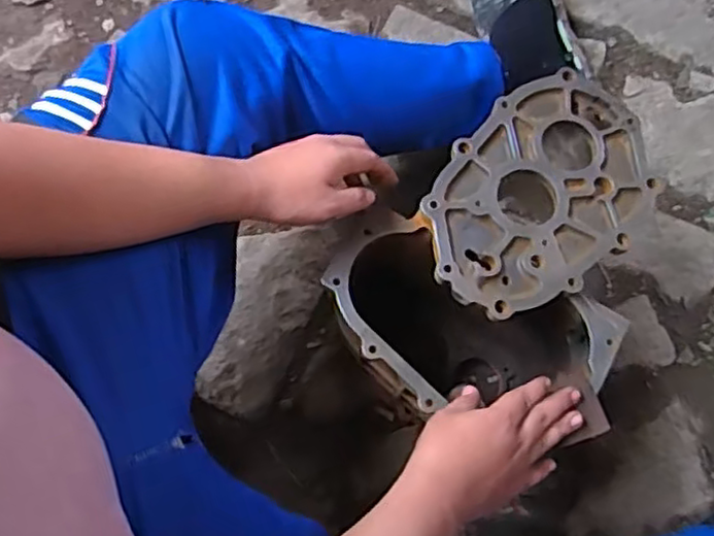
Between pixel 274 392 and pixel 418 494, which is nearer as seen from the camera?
pixel 418 494

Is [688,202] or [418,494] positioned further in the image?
[688,202]

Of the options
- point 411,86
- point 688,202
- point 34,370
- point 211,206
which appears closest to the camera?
point 34,370

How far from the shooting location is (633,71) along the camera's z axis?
102.8cm

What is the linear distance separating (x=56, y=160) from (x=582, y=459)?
69.2 cm

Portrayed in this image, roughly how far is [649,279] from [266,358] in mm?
507

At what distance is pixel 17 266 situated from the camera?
1.676 feet

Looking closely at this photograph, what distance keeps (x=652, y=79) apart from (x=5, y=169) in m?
0.897

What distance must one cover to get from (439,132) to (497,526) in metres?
0.458

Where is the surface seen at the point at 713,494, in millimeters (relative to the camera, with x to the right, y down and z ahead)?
(425, 270, 848)

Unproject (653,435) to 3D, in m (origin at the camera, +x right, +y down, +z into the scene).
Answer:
(0.364, 0.206, 0.871)

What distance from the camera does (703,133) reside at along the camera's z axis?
3.250 feet

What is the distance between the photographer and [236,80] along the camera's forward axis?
0.653m

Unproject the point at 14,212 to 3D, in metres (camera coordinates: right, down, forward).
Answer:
(-0.221, -0.036, 0.454)

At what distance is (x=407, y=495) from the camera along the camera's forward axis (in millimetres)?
533

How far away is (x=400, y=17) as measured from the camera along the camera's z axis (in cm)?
106.2

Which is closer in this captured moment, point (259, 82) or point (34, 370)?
point (34, 370)

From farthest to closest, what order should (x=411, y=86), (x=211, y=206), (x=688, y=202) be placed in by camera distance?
(x=688, y=202), (x=411, y=86), (x=211, y=206)

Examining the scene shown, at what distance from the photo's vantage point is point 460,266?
0.675 metres

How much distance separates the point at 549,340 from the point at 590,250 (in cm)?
21.8

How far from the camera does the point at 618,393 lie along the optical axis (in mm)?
887

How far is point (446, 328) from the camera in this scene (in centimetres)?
89.5

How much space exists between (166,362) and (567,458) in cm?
54.1
